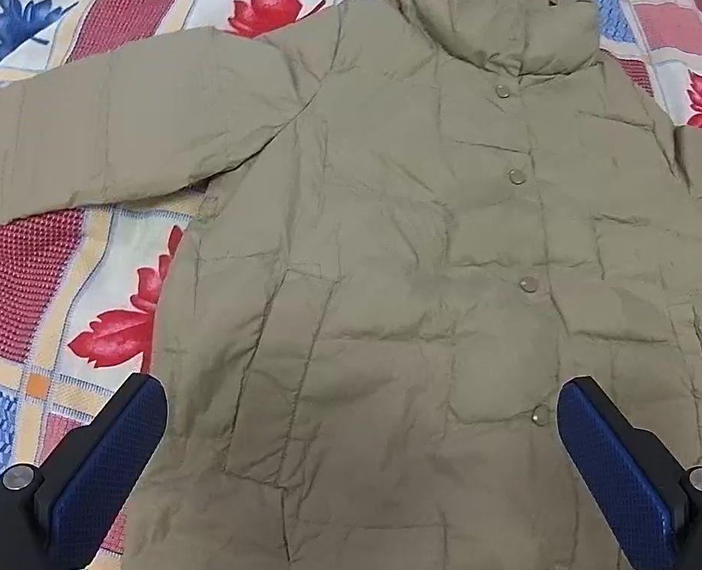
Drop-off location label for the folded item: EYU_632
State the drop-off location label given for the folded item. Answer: The drop-off location label is EYU_632.
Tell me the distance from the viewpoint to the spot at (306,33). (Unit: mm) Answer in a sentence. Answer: Along the camera's viewing axis, the spot at (306,33) is 399 mm out.
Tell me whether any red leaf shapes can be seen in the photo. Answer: Yes, on the patterned cloth.
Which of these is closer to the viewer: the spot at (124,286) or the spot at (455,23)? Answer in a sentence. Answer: Checking the spot at (124,286) against the spot at (455,23), the one with less depth is the spot at (124,286).
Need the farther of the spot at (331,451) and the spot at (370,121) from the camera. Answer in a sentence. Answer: Of the spot at (331,451) and the spot at (370,121), the more remote from the camera is the spot at (370,121).
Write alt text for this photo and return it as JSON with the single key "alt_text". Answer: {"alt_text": "An olive padded jacket lying on a colourful patterned cloth, with two blue and black gripper fingers at the lower edges."}
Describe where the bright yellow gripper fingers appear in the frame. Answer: They're blue and black, at the lower left and right.
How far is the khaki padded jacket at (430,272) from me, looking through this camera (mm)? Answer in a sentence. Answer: The khaki padded jacket at (430,272) has a depth from the camera of 343 mm.
